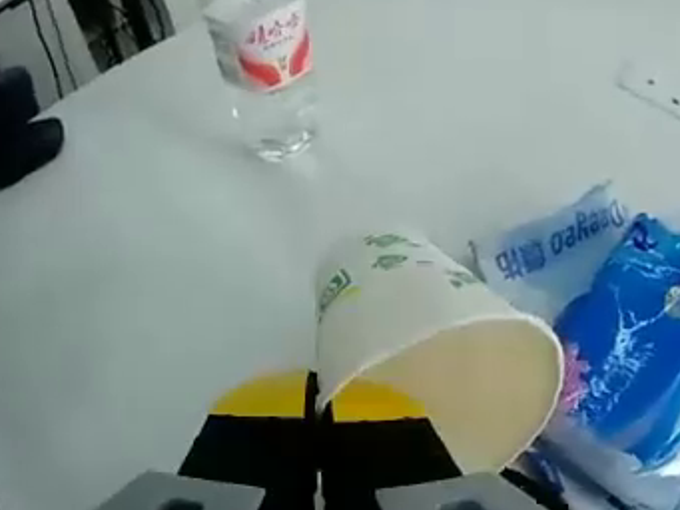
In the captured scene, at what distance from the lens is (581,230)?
0.203 m

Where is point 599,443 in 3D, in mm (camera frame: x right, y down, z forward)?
(96, 74, 124)

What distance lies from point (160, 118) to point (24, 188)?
0.147 metres

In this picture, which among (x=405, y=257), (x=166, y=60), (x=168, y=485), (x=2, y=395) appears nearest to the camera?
(x=168, y=485)

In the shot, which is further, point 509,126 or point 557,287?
point 509,126

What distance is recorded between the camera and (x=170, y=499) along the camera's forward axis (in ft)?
0.192

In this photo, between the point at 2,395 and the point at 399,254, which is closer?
the point at 399,254

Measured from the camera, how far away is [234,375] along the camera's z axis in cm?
20.0

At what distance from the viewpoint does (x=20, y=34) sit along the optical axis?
1.152 metres

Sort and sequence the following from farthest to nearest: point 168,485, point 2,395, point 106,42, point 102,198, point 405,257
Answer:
point 106,42, point 102,198, point 2,395, point 405,257, point 168,485

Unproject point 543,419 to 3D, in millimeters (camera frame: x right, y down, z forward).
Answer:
(64, 54, 116)

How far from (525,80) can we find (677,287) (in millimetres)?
242

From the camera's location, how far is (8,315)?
0.225 metres

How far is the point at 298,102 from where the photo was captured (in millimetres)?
250

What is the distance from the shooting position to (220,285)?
9.12 inches

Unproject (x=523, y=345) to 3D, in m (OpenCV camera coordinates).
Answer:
(0.051, 0.027, 0.109)

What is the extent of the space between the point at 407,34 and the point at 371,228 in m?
0.251

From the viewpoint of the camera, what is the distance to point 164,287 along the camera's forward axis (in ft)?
0.764

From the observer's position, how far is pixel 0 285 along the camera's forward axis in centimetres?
24.0

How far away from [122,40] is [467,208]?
5.691 ft

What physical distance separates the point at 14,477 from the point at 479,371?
0.245m

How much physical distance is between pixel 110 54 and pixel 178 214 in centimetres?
163.9

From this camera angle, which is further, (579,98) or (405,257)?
(579,98)
